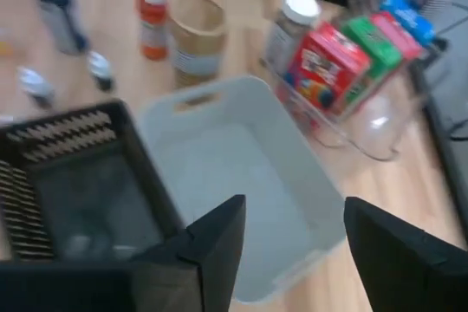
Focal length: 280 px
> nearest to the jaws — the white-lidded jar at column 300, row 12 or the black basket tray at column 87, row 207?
the black basket tray
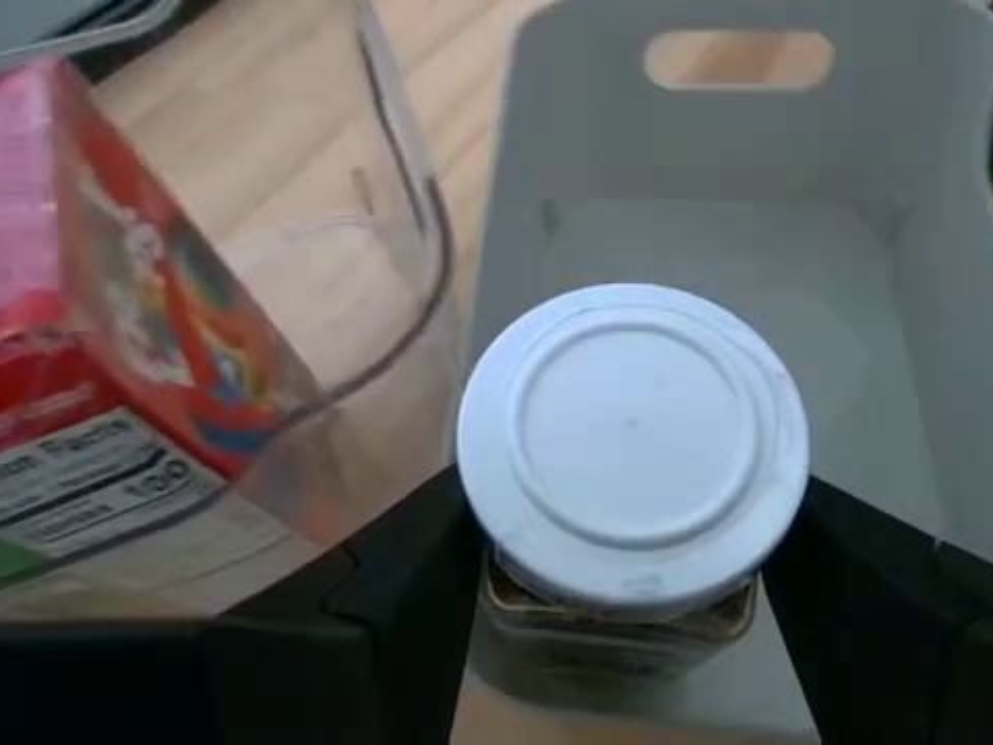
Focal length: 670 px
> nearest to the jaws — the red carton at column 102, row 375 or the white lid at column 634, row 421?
the white lid
